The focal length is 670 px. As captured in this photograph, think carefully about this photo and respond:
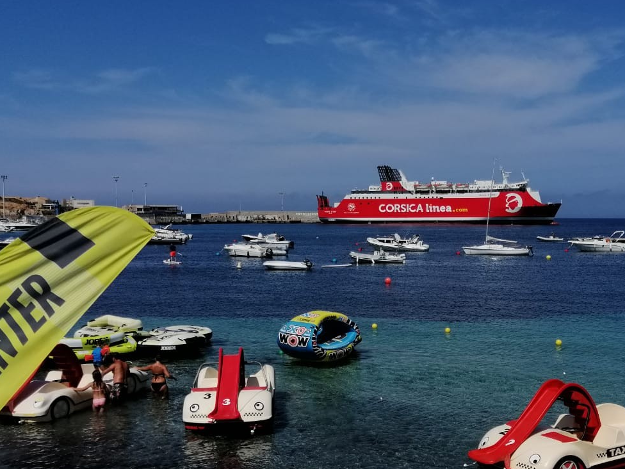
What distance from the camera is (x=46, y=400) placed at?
59.0 ft

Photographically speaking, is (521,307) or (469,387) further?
(521,307)

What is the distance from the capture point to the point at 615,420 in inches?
530

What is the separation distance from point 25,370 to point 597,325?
112 feet

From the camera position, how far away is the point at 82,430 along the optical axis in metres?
17.4

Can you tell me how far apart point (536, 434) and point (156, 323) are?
27.5m

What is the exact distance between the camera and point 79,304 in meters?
4.45

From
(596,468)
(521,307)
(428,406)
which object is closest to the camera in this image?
(596,468)

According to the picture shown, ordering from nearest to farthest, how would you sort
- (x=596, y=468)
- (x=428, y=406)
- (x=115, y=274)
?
1. (x=115, y=274)
2. (x=596, y=468)
3. (x=428, y=406)

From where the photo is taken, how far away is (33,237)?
4549mm

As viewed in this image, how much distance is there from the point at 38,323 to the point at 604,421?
40.9 feet

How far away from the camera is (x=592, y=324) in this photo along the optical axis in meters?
34.0

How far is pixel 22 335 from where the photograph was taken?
4428 millimetres

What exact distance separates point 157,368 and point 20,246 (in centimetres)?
1693

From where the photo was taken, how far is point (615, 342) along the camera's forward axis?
28980 millimetres

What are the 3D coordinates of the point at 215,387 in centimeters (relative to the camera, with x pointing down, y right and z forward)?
(395, -247, 1731)

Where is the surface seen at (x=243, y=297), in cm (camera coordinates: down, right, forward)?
(450, -479, 4739)

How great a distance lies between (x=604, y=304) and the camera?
4217 centimetres

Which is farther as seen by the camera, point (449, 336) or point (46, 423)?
point (449, 336)

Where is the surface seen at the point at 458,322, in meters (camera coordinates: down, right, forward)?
(4.80, 7.96, 35.34)

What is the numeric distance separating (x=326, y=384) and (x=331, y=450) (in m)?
6.53

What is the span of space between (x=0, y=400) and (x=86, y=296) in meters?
0.84

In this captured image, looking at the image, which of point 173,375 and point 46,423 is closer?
point 46,423
